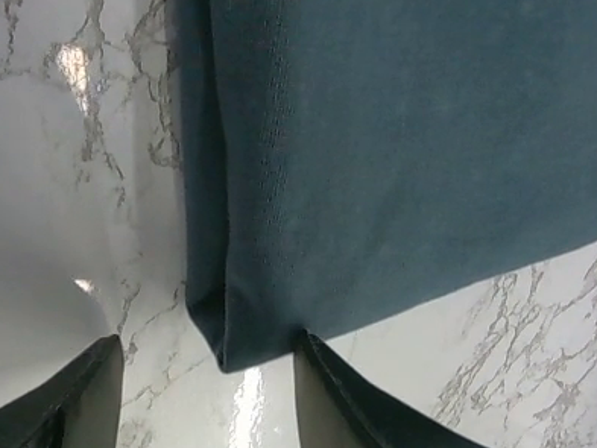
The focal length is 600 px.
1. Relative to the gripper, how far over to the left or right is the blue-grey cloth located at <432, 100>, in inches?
2 in right
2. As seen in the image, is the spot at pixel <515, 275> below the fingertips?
no
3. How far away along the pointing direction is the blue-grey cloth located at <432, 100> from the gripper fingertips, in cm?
5 cm
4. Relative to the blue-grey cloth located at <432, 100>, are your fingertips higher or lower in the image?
lower
